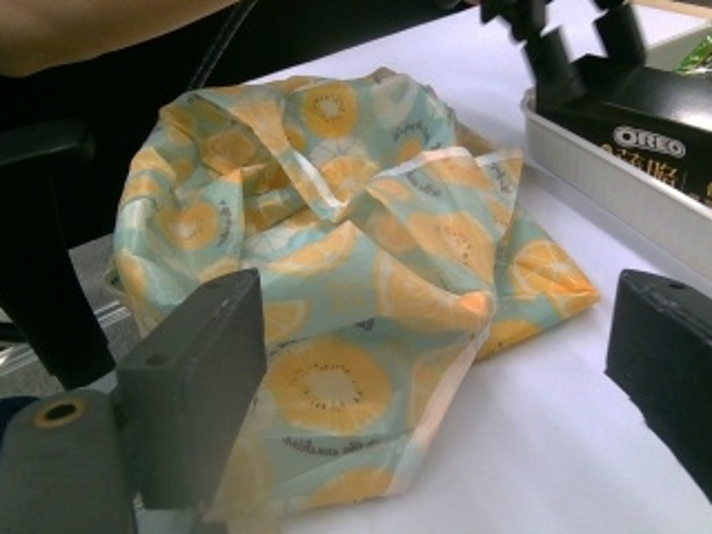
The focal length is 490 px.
What is the Euclidean distance between the fruit-print bag seen at (x=348, y=312) and the spot at pixel (x=114, y=414)?
Options: 4.8 centimetres | 9.7 centimetres

9.7 centimetres

Does the spot at pixel (x=490, y=38) or the fruit-print bag seen at (x=348, y=312) sit farther from the camera?
Options: the spot at pixel (x=490, y=38) | the fruit-print bag seen at (x=348, y=312)

the spot at pixel (x=490, y=38)

Which lies at a shorter distance from the camera: the spot at pixel (x=250, y=486) or the spot at pixel (x=312, y=256)?
Options: the spot at pixel (x=312, y=256) | the spot at pixel (x=250, y=486)

the spot at pixel (x=312, y=256)

